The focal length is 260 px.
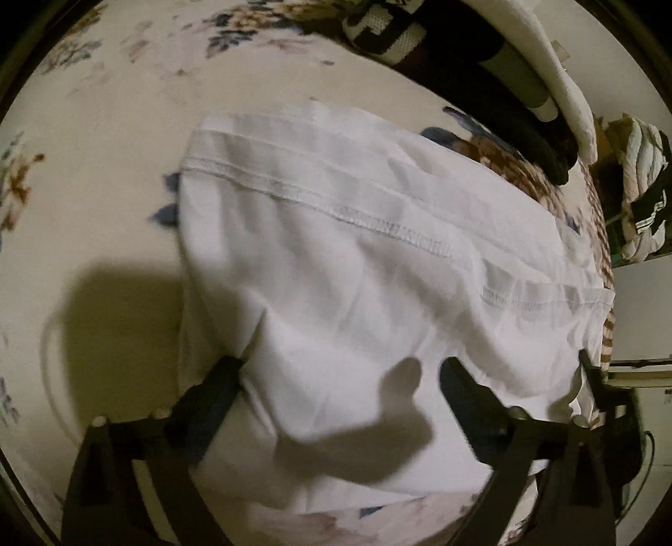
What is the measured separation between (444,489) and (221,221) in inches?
7.95

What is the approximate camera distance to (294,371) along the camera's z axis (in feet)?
0.33

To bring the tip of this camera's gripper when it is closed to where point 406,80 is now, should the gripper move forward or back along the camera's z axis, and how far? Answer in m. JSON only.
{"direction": "forward", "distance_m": 0.033}

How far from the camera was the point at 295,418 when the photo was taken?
0.10m

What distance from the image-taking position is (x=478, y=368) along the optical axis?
130mm

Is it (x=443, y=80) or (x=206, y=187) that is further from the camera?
(x=443, y=80)

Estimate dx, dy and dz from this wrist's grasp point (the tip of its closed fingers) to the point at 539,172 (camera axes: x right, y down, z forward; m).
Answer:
(0.229, -0.161, 0.073)

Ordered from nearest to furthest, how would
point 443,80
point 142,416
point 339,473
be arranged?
point 142,416 → point 339,473 → point 443,80

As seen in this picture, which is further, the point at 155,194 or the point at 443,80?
the point at 443,80

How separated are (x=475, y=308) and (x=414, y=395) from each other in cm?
5.3

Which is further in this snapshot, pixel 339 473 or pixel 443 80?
pixel 443 80

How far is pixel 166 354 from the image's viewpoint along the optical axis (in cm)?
9.4

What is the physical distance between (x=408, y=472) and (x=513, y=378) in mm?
90

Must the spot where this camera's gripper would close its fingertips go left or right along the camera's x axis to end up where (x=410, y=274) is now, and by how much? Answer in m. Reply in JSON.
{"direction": "right", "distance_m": 0.033}

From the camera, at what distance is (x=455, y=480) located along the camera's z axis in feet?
0.39

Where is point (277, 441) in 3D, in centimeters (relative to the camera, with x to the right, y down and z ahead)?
(-2.7, 7.1, 9.9)

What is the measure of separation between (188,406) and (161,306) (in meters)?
0.05

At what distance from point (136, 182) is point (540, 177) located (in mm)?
348

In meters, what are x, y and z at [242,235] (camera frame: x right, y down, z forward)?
(-0.041, -0.021, 0.106)

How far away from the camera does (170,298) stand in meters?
0.10

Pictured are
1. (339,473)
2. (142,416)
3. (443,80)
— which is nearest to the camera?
(142,416)

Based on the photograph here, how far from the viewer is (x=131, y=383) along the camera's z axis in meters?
0.09

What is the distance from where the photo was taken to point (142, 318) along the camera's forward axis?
9.2 centimetres

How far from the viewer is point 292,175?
0.348 ft

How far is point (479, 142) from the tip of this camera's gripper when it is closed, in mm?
200

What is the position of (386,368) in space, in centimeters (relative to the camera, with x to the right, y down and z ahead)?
(2.3, 3.9, 11.5)

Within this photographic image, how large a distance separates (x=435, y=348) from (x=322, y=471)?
0.09 m
